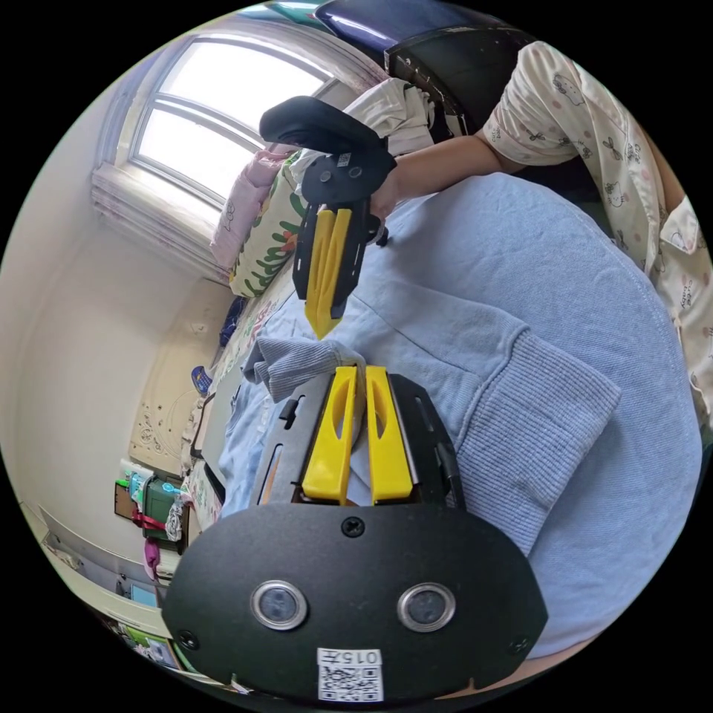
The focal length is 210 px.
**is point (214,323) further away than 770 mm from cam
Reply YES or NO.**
YES

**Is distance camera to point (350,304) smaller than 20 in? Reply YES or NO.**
YES

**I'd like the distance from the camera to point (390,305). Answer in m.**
0.20

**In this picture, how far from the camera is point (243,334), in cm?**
98

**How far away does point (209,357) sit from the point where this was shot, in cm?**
169

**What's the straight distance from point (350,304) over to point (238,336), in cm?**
121

